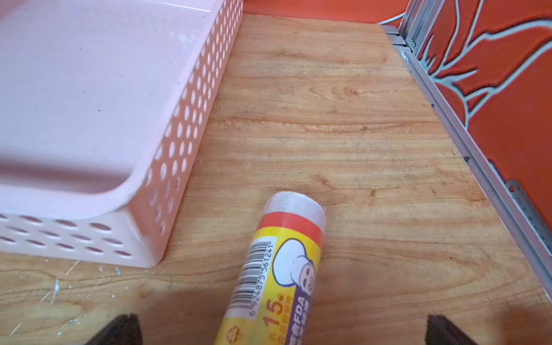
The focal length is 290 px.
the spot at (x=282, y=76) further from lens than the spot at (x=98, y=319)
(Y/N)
Y
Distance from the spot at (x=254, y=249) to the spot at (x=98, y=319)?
90 mm
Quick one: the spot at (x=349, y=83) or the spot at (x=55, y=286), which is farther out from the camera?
the spot at (x=349, y=83)
